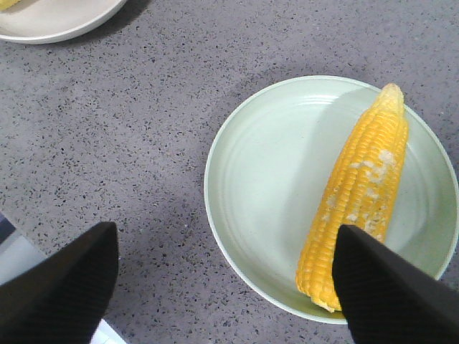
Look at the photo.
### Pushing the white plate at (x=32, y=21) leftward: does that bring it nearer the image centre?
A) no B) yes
A

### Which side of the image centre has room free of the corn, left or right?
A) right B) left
B

